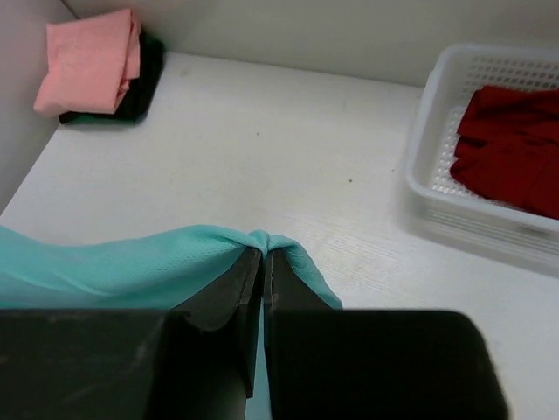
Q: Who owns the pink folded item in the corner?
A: The photo does not show who owns it, so this cannot be determined.
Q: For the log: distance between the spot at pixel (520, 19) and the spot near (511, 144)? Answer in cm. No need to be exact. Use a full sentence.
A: The estimated distance from the spot near (511, 144) to the spot at pixel (520, 19) is 17 centimetres.
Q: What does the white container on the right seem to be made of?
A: It appears to be made of plastic.
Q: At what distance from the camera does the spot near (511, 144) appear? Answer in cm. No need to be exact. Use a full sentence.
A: The photo places the spot near (511, 144) at a depth of 51 centimetres.
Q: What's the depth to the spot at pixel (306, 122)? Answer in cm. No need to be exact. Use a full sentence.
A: The camera sees the spot at pixel (306, 122) at a depth of 65 centimetres.
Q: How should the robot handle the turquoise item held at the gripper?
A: It should keep a gentle but secure grip and move slowly so that the item neither slips nor snags.
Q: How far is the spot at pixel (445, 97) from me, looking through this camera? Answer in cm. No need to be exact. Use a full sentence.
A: Measured from the camera, the spot at pixel (445, 97) is 56 centimetres away.
